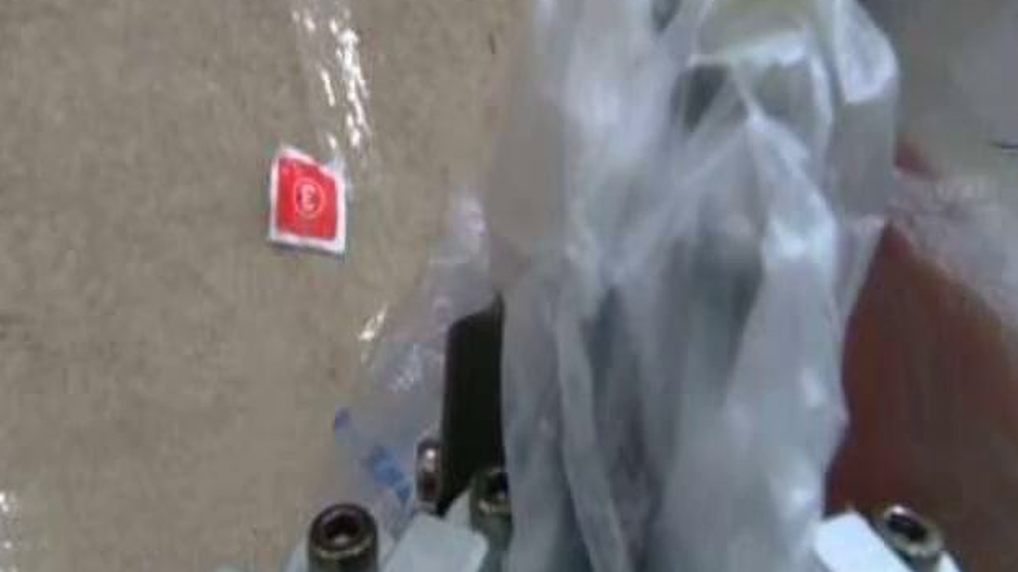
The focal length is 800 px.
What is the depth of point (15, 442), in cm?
41.1
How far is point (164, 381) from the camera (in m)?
0.44
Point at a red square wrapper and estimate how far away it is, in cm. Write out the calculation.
Position in the image: (304, 185)
Edge pixels: (271, 198), (346, 201)
Size in the image = sqrt((346 - 271)^2 + (201 - 198)^2) = 75 px
Actual size: about 4.6 cm
Distance = focal length * actual size / size in the image = 800 * 4.6 / 75 = 49.1 cm
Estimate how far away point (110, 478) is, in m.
0.42
